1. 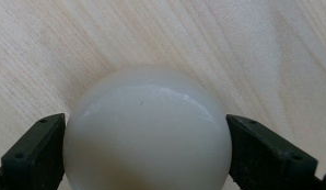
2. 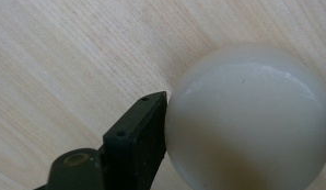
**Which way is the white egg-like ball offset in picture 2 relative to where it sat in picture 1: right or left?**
right

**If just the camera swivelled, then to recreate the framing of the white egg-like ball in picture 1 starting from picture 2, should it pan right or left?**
right

